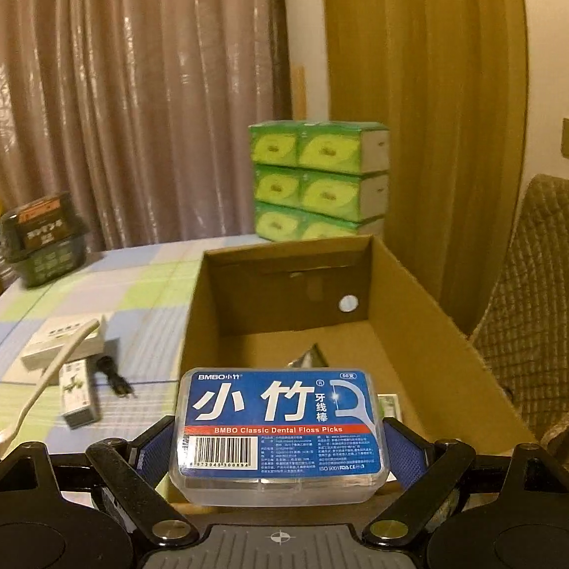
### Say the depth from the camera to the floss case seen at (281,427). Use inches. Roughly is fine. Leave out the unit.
5

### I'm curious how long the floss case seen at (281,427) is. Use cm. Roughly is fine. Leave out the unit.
8

